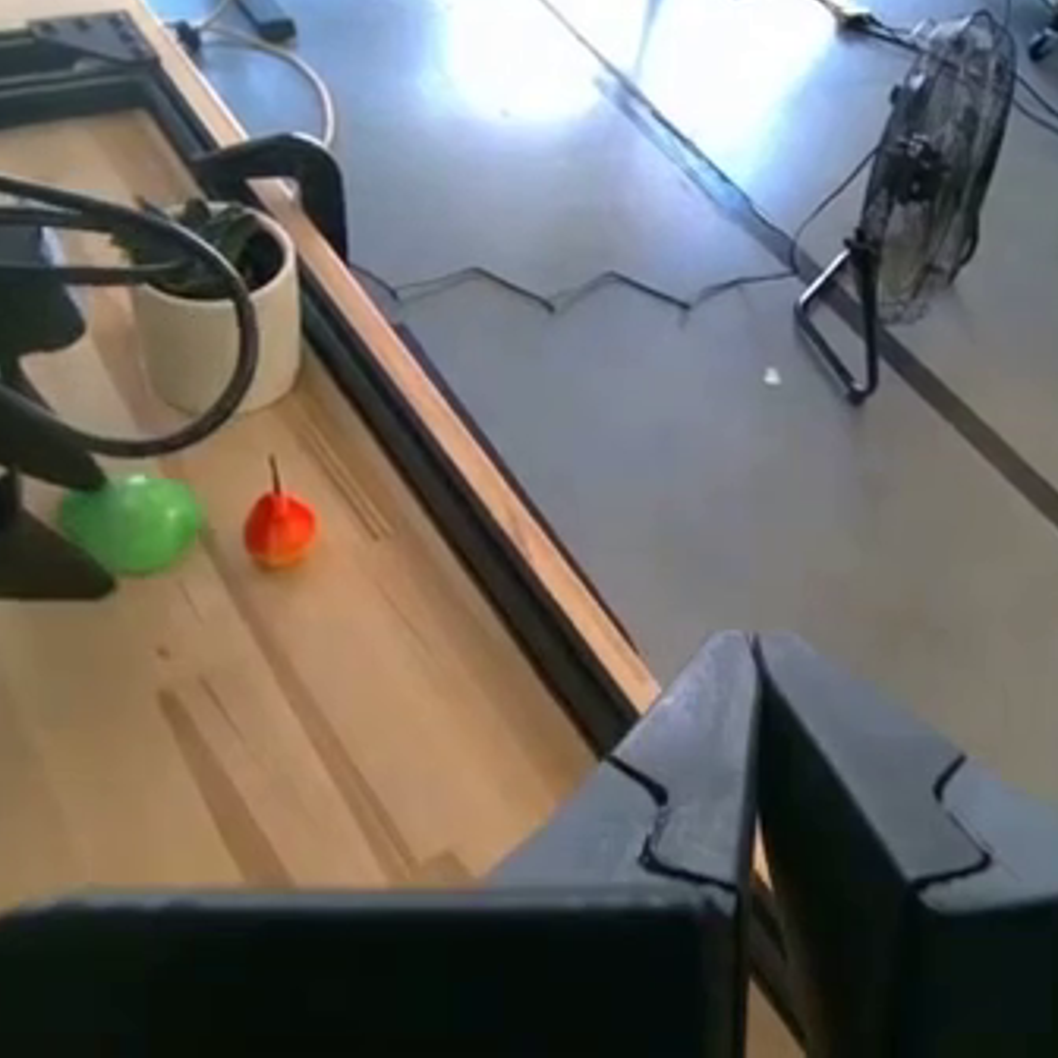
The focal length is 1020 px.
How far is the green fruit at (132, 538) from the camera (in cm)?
45.2
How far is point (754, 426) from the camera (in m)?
1.843
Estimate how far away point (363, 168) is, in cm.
208.7
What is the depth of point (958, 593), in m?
1.698
